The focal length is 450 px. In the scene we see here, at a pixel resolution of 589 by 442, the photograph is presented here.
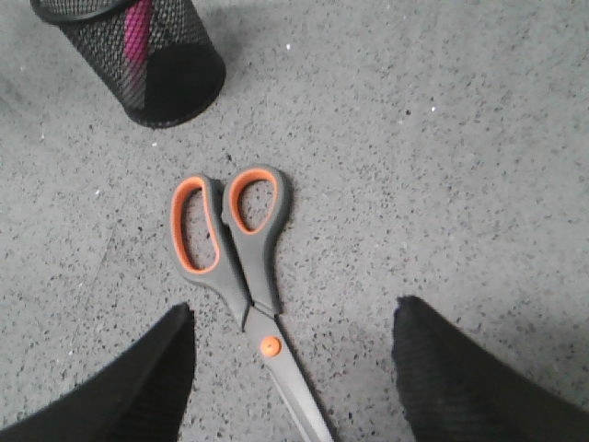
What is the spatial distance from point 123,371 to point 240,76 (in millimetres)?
288

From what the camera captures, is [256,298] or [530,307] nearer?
[530,307]

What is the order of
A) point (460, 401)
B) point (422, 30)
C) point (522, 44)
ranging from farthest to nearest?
1. point (422, 30)
2. point (522, 44)
3. point (460, 401)

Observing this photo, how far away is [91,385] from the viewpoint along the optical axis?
0.078 metres

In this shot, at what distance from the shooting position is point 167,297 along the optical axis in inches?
10.36

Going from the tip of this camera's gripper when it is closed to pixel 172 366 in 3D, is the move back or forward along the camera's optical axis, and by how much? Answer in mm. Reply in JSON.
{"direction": "back", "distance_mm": 24}

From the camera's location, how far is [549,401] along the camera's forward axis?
70mm

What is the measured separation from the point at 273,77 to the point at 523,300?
0.219 meters

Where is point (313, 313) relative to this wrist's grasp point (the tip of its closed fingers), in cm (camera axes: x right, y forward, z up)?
(0.7, 12.0, -2.2)

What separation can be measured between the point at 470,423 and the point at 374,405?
0.148 metres

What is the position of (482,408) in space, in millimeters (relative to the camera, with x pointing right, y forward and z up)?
(28, 68, -29)

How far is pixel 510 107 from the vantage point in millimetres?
269

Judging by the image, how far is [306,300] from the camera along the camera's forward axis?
0.242m

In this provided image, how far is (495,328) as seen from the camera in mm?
213

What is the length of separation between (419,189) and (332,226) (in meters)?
0.054

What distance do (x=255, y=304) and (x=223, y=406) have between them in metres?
0.052

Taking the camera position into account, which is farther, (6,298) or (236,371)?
(6,298)

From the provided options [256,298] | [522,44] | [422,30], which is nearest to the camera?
[256,298]

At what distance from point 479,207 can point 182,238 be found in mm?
175

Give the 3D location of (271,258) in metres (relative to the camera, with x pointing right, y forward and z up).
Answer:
(-0.015, 0.258, -0.027)

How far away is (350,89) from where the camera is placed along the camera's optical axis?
1.007ft

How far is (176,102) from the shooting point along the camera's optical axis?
326 mm

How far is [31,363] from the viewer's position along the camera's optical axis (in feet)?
0.863

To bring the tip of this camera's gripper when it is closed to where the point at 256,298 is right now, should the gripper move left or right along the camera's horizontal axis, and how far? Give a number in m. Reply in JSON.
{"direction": "left", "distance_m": 0.023}

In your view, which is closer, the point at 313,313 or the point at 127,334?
the point at 313,313

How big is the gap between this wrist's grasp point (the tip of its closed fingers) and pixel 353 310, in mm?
121

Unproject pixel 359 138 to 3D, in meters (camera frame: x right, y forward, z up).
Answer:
(0.039, 0.285, 0.046)
